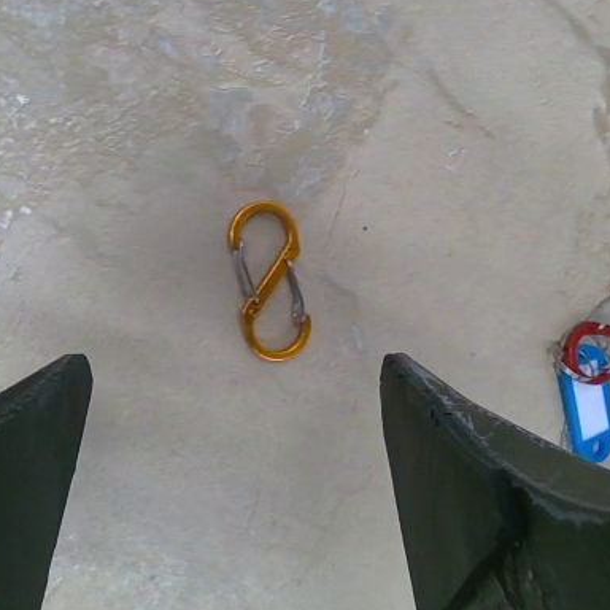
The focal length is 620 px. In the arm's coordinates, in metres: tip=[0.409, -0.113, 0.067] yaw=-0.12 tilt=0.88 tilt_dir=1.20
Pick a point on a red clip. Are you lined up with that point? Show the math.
Red clip: pixel (586, 329)
Where the gripper would land if lowered straight down: (195, 344)
Gap right in the image ≈ 0.149 m
Gap up in the image ≈ 0.002 m
Image right, in the arm's axes = (cos(yaw), sin(yaw)) = (cos(-0.12), sin(-0.12)) = (0.993, -0.120)
Image up, in the arm's axes = (-sin(yaw), cos(yaw)) = (0.120, 0.993)
Move = gap right * image right + gap up * image up = 0.149 * (0.993, -0.120) + 0.002 * (0.120, 0.993) = (0.148, -0.016) m
Target = tip + move = (0.409, -0.113) + (0.148, -0.016) = (0.557, -0.129) m
Distance to move = sqrt(0.148^2 + (-0.016)^2) = 0.149 m
Lined up (within 0.02 m)? 0.149 >= 0.02, so no
